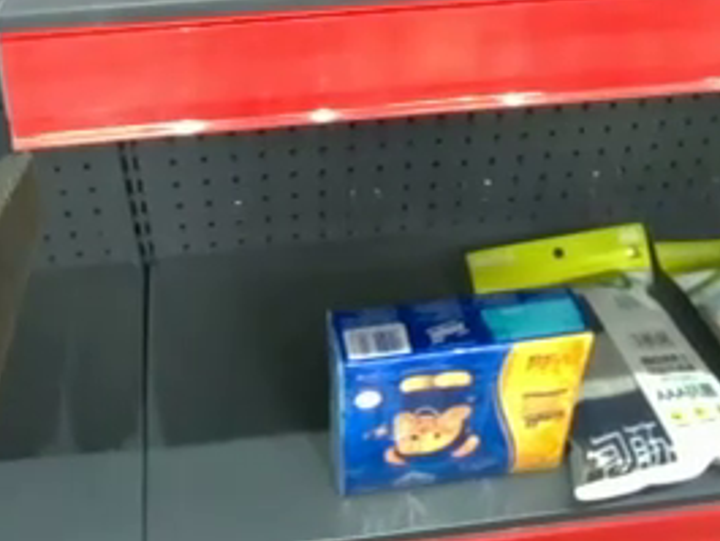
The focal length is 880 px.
To fit around the blue box, the fingers should spread 0.163 m.
